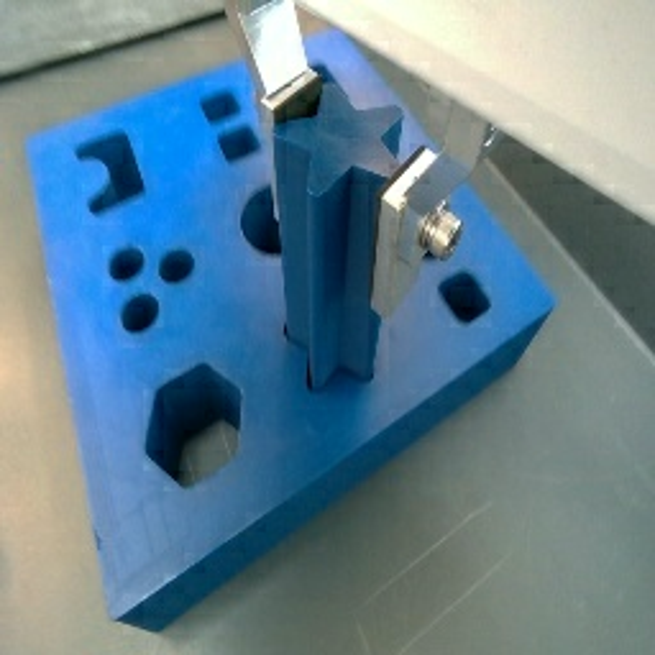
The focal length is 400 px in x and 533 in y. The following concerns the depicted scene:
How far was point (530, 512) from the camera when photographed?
0.210 m

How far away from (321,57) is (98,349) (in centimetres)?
21.4

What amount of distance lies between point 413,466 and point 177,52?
1.156 ft

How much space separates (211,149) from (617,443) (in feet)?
0.900

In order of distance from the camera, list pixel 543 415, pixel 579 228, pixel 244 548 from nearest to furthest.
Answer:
pixel 244 548 < pixel 543 415 < pixel 579 228

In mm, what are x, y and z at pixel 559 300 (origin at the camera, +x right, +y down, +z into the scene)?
(161, -14, 268)

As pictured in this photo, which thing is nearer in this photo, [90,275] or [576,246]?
[90,275]

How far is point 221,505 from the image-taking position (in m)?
0.159

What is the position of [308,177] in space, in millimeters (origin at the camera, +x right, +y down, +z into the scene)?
(-3, -31, 110)

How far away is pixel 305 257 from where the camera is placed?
0.457 ft

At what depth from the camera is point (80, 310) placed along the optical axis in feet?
0.642

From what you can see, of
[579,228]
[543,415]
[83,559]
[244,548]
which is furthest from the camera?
[579,228]

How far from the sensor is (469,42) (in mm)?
74

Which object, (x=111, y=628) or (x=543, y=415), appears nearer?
(x=111, y=628)

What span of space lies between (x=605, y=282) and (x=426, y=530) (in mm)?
181

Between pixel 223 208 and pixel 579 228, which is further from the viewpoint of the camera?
pixel 579 228

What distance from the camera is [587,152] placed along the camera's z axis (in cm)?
6.8

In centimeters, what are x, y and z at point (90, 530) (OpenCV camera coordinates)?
(-11.6, 7.7, 19.9)

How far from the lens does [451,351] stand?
192 mm

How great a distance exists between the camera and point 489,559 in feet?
0.656

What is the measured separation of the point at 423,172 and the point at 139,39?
0.388 metres

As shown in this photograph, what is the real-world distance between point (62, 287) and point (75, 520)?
0.292 feet

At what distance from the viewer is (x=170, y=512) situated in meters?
0.157
